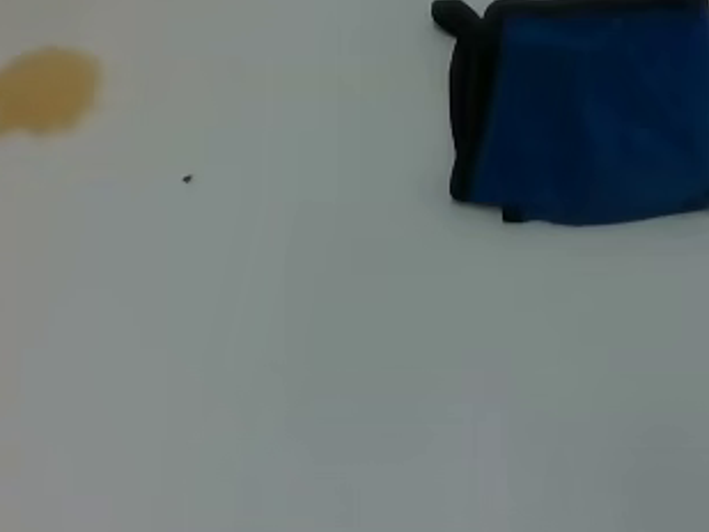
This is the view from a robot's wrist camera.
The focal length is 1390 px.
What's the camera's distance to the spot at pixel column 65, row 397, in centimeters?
54.9

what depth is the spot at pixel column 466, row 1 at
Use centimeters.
63.7

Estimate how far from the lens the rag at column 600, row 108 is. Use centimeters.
58.4

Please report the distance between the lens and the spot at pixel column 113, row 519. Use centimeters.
52.1

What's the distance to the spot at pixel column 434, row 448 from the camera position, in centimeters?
52.3

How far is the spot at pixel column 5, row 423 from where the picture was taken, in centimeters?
54.6

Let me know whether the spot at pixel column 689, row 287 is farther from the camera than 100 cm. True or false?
False

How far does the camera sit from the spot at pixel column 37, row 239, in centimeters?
58.8

